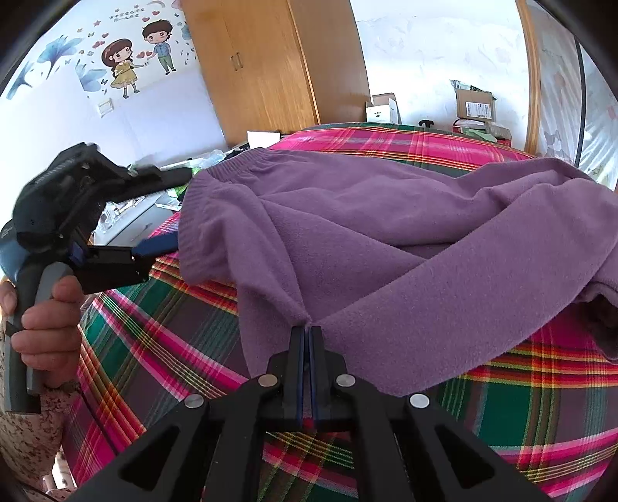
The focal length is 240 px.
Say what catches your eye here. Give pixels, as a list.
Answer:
- purple garment [386, 247]
- plaid sheet [522, 406]

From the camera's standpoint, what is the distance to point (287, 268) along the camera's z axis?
137 millimetres

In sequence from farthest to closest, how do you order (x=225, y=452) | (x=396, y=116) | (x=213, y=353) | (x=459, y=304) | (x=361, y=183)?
(x=396, y=116)
(x=361, y=183)
(x=213, y=353)
(x=459, y=304)
(x=225, y=452)

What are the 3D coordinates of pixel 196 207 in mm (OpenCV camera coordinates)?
(-84, -48, 163)

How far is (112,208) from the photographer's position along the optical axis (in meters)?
0.81

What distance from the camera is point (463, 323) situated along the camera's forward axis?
8.9 centimetres

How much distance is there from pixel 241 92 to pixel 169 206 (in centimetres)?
81.5

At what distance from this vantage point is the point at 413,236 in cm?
16.2

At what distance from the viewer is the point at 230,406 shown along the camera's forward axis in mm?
63

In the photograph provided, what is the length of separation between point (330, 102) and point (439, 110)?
2.029ft

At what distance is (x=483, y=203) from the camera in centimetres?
13.1

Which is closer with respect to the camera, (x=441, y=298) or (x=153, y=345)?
(x=441, y=298)

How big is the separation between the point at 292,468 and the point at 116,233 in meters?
1.02

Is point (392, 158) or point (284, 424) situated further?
point (392, 158)

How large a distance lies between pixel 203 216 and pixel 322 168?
160 mm

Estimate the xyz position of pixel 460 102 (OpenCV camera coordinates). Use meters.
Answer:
(0.735, -0.805, 0.728)

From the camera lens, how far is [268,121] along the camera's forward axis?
1.06 metres

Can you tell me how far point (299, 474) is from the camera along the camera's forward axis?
87mm
